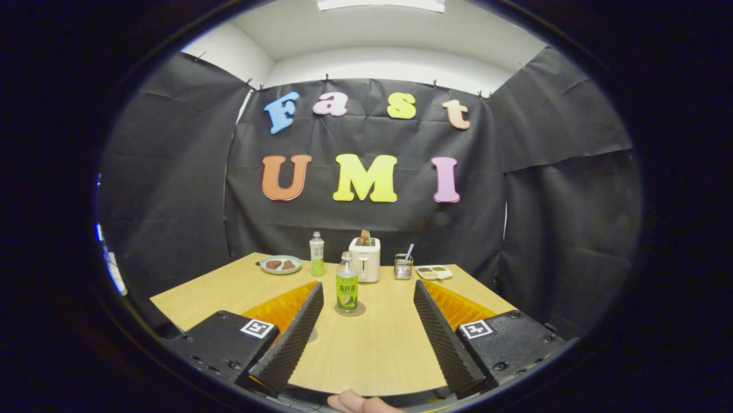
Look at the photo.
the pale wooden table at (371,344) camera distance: 0.32 metres
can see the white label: Yes
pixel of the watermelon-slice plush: Not visible
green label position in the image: (347,282)
